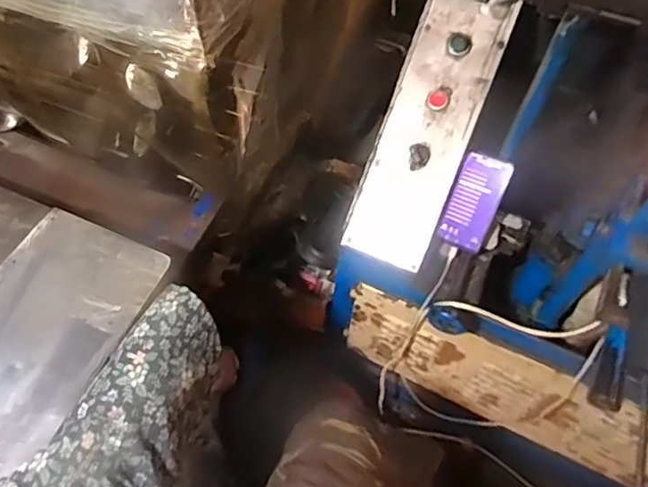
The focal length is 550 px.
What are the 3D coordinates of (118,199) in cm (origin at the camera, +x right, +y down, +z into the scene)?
(-37.3, -8.0, 94.4)

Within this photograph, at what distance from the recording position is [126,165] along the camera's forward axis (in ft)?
3.085

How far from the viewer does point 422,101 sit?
0.873 metres

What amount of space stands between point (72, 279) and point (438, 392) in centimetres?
76.4

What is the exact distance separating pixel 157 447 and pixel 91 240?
1.016 feet

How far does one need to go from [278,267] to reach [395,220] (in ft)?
1.352

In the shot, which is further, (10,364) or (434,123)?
(434,123)

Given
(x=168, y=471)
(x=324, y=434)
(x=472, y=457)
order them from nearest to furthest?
(x=168, y=471) → (x=324, y=434) → (x=472, y=457)

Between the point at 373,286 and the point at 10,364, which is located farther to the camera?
the point at 373,286

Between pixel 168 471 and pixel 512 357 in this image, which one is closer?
pixel 168 471

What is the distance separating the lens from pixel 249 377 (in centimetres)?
126.5

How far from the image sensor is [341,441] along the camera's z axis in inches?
27.73

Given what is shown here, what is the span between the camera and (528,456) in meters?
1.280

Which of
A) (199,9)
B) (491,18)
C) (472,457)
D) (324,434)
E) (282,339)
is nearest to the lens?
(199,9)

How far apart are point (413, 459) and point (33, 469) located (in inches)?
34.12

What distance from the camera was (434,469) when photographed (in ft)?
4.069

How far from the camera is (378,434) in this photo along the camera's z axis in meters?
1.298

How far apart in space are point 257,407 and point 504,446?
533mm

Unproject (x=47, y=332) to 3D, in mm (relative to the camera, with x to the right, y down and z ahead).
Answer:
(-366, 117, 694)

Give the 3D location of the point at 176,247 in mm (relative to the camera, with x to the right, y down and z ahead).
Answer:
(-234, 5, 839)

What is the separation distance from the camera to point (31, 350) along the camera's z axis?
68.0cm

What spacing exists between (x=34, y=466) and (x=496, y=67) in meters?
0.808

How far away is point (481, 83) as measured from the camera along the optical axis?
0.862 metres
